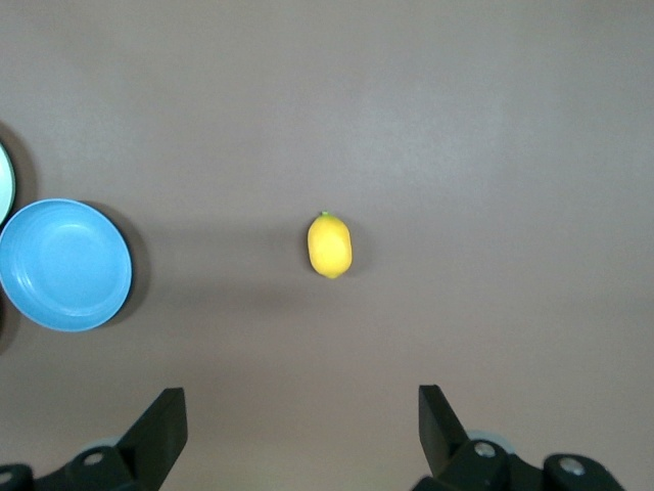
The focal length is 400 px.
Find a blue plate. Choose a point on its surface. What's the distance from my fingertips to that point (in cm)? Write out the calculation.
Where the fingertips would meet: pixel (303, 391), depth ≈ 16.4 cm
Blue plate: pixel (64, 256), depth ≈ 58.4 cm
Ahead = object depth − fingertip depth = 58.4 − 16.4 = 42.0 cm
Right of the fingertips ≈ -38.3 cm
Down from the fingertips ≈ -4.6 cm
Total distance = √(ahead² + right² + down²) = √(42.0² + (-38.3)² + (-4.6)²) = 57.0 cm
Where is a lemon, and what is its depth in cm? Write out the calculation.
Location: (328, 239)
Opposite edges: (324, 211), (334, 277)
Size in the image = √((334 − 324)² + (277 − 211)²) = 67 px
Physical size ≈ 9.1 cm
Depth = focal length × physical size / size in the image = 400 × 9.1 / 67 = 54.3 cm
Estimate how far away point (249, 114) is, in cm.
55.7
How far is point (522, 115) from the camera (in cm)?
54.8
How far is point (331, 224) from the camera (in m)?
0.53
